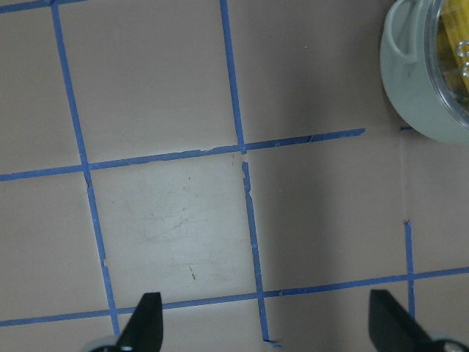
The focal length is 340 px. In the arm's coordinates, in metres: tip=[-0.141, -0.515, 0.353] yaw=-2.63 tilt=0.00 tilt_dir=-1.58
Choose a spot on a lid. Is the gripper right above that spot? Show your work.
Lid: pixel (447, 36)
Where the gripper would land: (246, 189)
Offset right in the picture ~ 0.250 m
Offset up in the picture ~ 0.196 m
Picture right, in the arm's axes = (cos(yaw), sin(yaw)) = (cos(-2.63), sin(-2.63)) = (-0.872, -0.490)
Picture up, in the arm's axes = (-sin(yaw), cos(yaw)) = (0.490, -0.872)
Move = offset right * picture right + offset up * picture up = 0.250 * (-0.872, -0.490) + 0.196 * (0.490, -0.872) = (-0.122, -0.293) m
New position = tip + move = (-0.141, -0.515) + (-0.122, -0.293) = (-0.263, -0.808) m
Distance to move = sqrt((-0.122)**2 + (-0.293)**2) = 0.317 m
Lined up (within 0.02 m)? 0.317 >= 0.02, so no
